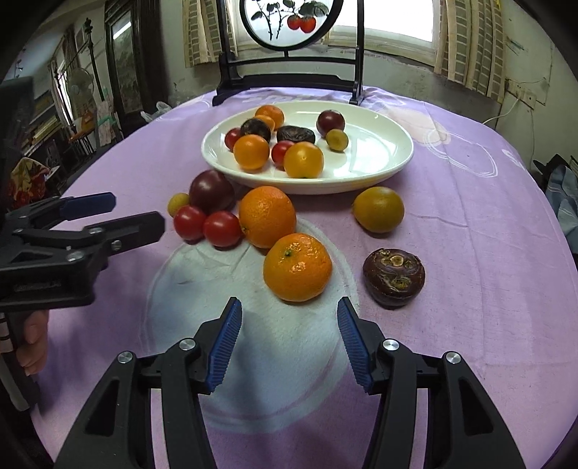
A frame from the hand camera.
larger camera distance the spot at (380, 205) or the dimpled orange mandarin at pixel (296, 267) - The spot at (380, 205).
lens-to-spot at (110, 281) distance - 6.0 inches.
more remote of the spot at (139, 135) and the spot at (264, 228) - The spot at (139, 135).
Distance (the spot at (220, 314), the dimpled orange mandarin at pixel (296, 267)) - 2.4 inches.
